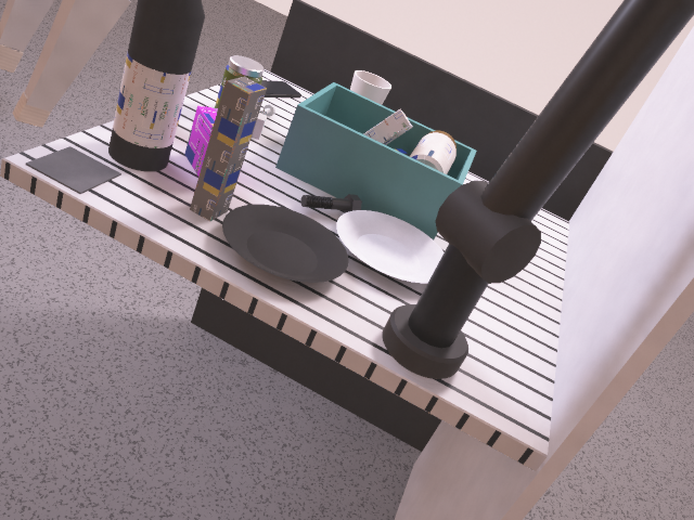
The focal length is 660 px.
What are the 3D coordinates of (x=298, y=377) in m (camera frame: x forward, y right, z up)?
(1.988, -0.146, -0.355)

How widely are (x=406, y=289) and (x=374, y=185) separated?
0.219 metres

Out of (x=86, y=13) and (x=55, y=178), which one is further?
(x=55, y=178)

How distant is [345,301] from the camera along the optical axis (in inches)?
34.79

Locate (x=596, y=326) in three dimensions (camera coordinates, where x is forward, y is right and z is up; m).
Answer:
(0.851, 0.323, -0.086)

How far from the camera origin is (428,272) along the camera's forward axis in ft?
3.321

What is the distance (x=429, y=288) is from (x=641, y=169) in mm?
491

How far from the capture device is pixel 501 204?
28.27 inches

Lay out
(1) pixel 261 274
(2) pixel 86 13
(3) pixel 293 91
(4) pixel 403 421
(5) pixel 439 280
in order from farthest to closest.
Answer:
(4) pixel 403 421 → (3) pixel 293 91 → (1) pixel 261 274 → (5) pixel 439 280 → (2) pixel 86 13

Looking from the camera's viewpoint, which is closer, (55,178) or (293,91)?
(55,178)

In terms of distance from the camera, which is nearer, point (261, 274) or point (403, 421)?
point (261, 274)

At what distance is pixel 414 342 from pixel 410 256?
26.8cm

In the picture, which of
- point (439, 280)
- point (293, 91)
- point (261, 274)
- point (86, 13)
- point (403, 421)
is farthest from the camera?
point (403, 421)

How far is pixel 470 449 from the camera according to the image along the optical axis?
1.234 m

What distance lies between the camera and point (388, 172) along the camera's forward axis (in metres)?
1.084

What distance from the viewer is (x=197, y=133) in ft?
3.324

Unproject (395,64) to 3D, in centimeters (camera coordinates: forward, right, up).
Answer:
(151.8, 11.1, 45.1)

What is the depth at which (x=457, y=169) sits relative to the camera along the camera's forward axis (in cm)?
124.6

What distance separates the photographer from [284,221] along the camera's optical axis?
973mm

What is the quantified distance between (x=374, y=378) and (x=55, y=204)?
1.559ft

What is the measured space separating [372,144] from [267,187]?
0.185m

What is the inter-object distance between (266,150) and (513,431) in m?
0.662

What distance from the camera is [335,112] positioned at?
1266 mm
